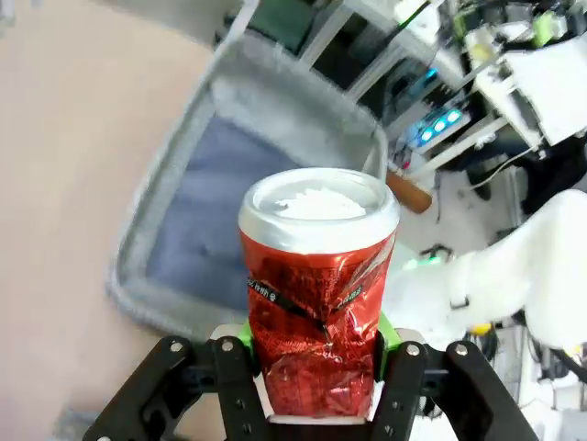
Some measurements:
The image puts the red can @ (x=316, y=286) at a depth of 97 mm.
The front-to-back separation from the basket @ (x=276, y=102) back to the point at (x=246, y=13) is 720 mm.
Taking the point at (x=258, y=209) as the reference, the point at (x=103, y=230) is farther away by 187 mm.
